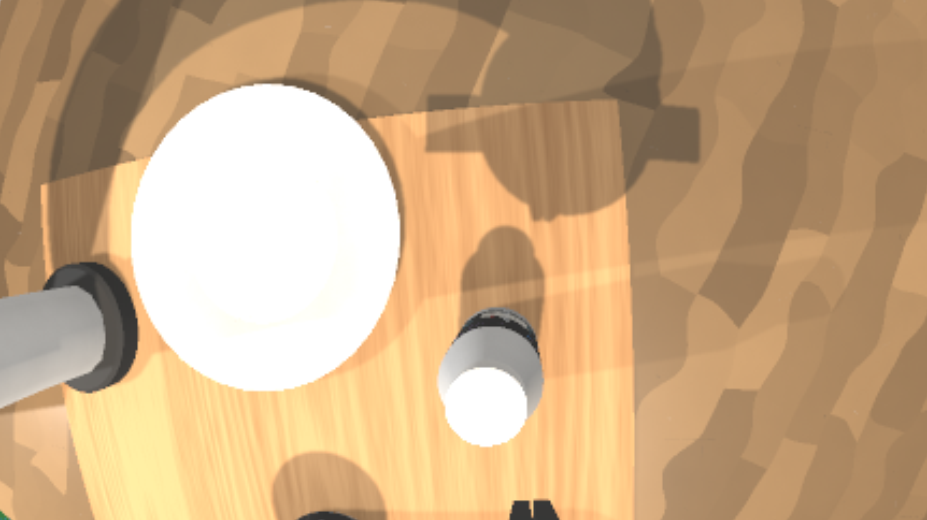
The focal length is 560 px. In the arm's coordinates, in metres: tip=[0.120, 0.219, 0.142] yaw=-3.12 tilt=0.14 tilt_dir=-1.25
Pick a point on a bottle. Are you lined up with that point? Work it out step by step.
Bottle: at (489, 383)
Spot straight below the gripper: (526, 410)
Error right in the picture: about -0.014 m
Error up in the picture: about 0.017 m
Picture right, in the arm's axes = (cos(yaw), sin(yaw)) = (cos(-3.12), sin(-3.12)) = (-1.000, -0.022)
Picture up, in the arm's axes = (-sin(yaw), cos(yaw)) = (0.022, -1.000)
Move = error right * picture right + error up * picture up = -0.014 * (-1.000, -0.022) + 0.017 * (0.022, -1.000) = (0.014, -0.017) m
Goal = tip + move = (0.120, 0.219) + (0.014, -0.017) = (0.134, 0.202) m
Length of the move = sqrt(0.014^2 + (-0.017)^2) = 0.022 m
Lined up (within 0.02 m)? 0.022 >= 0.02, so no
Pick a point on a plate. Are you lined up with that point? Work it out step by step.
Plate: at (265, 237)
Spot straight below the gripper: (526, 410)
Error right in the picture: about -0.151 m
Error up in the picture: about 0.071 m
Picture right, in the arm's axes = (cos(yaw), sin(yaw)) = (cos(-3.12), sin(-3.12)) = (-1.000, -0.022)
Picture up, in the arm's axes = (-sin(yaw), cos(yaw)) = (0.022, -1.000)
Move = error right * picture right + error up * picture up = -0.151 * (-1.000, -0.022) + 0.071 * (0.022, -1.000) = (0.153, -0.068) m
Goal = tip + move = (0.120, 0.219) + (0.153, -0.068) = (0.273, 0.151) m
Length of the move = sqrt(0.153^2 + (-0.068)^2) = 0.167 m
Lined up (within 0.02 m)? 0.167 >= 0.02, so no
